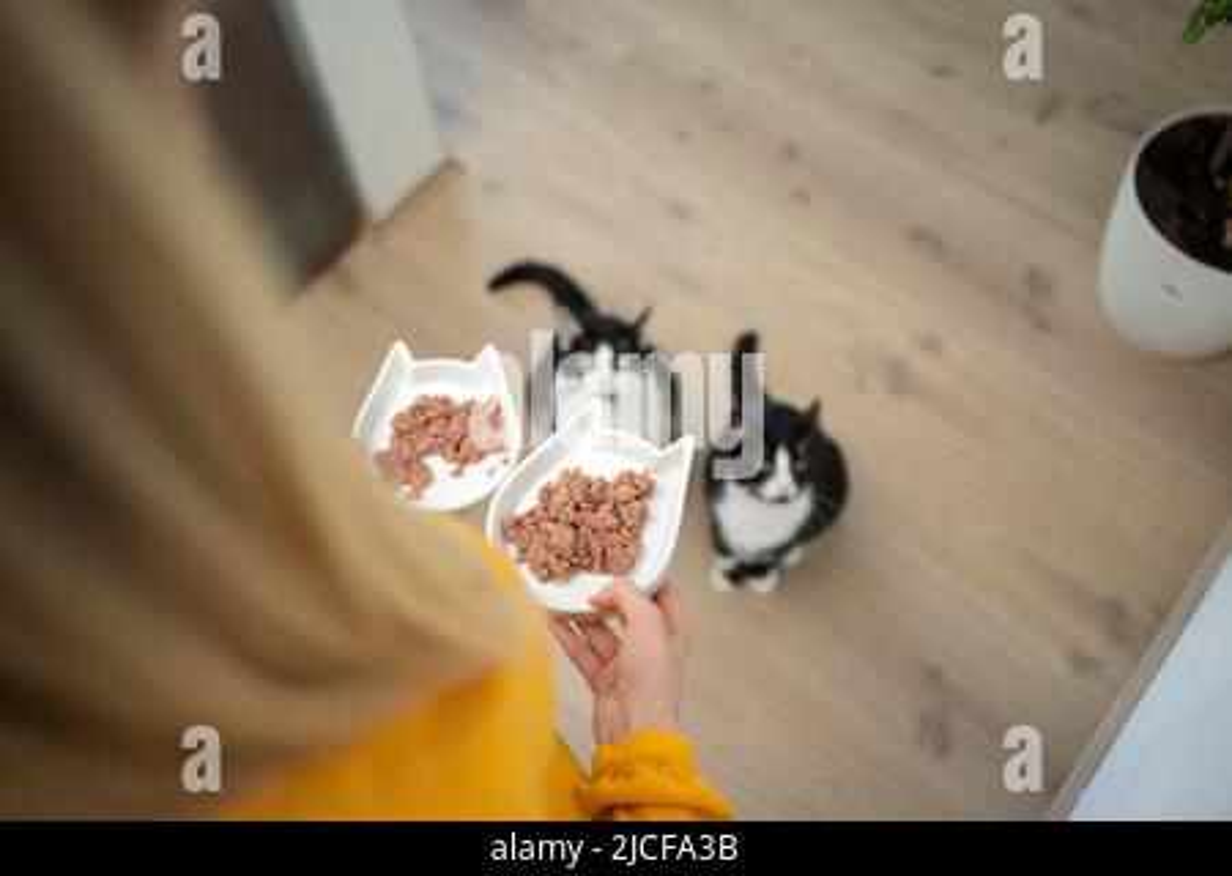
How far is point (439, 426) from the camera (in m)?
0.901
